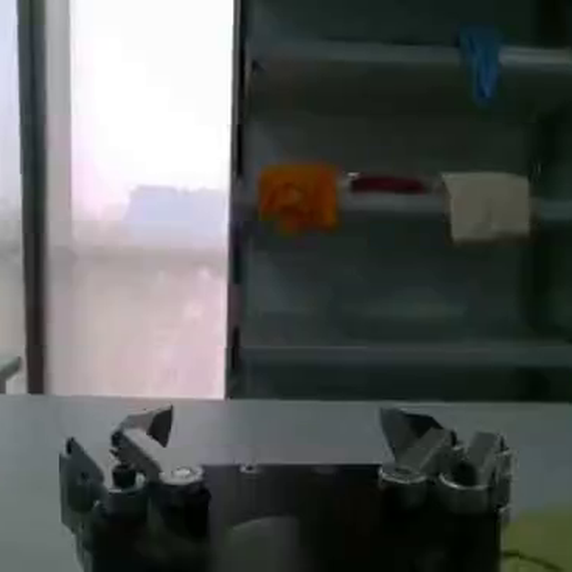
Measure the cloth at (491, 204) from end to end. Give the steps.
Real size ≈ 19.2 cm
Edges: (450, 207), (529, 203)
Size in the image = √((529 - 450)² + (207 - 203)²) = 79 px
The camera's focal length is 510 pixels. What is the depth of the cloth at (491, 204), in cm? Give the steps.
Depth = focal length · real size / size in the image = 510 · 19.2 / 79 = 123.9 cm
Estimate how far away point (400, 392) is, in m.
1.61
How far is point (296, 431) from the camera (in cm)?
57.3
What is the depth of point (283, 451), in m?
0.52
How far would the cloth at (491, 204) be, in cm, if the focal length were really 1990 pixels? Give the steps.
Depth = focal length · real size / size in the image = 1990 · 19.2 / 79 = 483.6 cm
